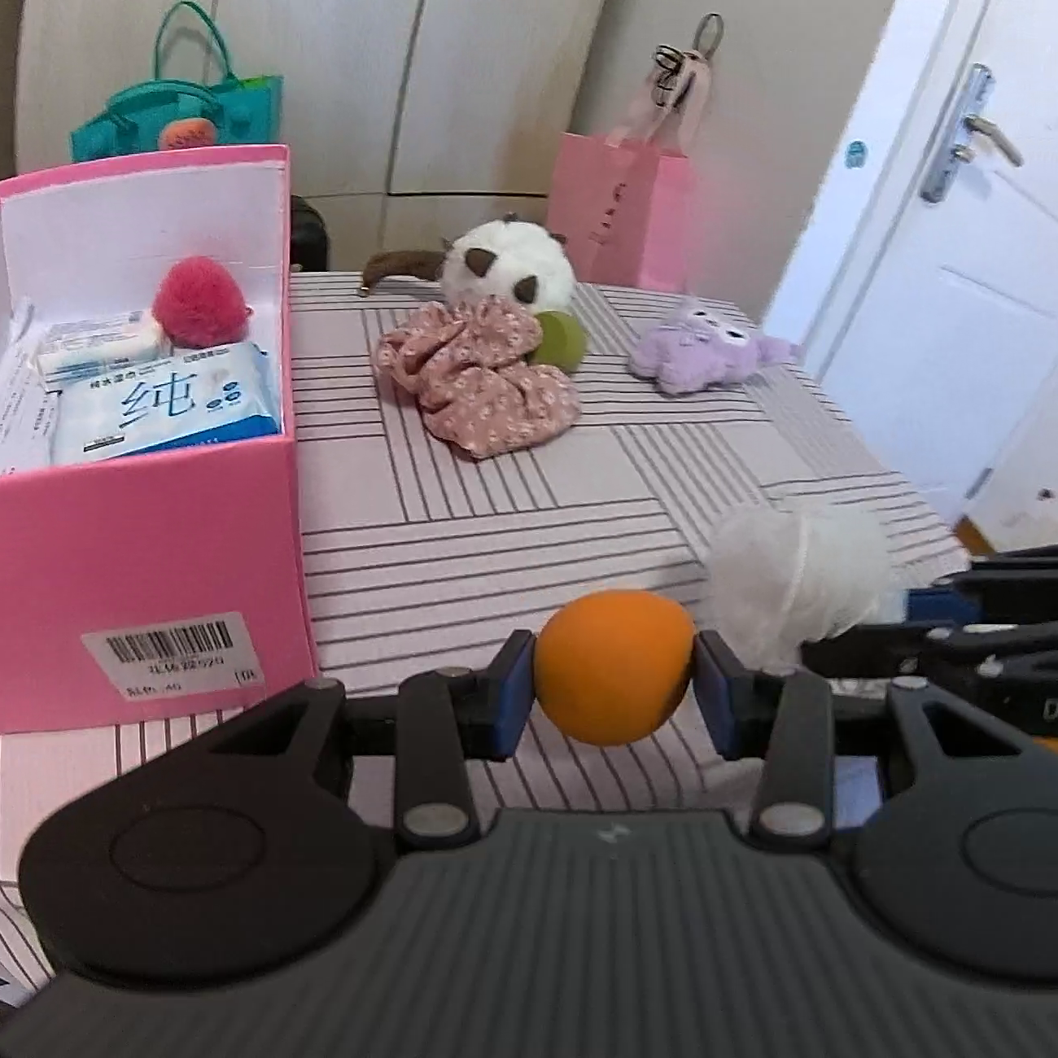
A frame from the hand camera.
Q: The orange sponge ball near (x=614, y=652) — how wide is it in reality? Roughly is fine. Don't use digits.
A: Four centimetres.
Q: Tell me which of the lilac plush cat and the pink box is more distant from the lens.
A: The lilac plush cat.
Q: How distant is the green sponge near (x=561, y=347) from the pink box near (x=167, y=553)? Roughly is fine. Don't use digits.
A: Twenty-seven centimetres.
Q: Which object has the greater depth, the green sponge or the orange sponge ball near (x=614, y=652)?
A: The green sponge.
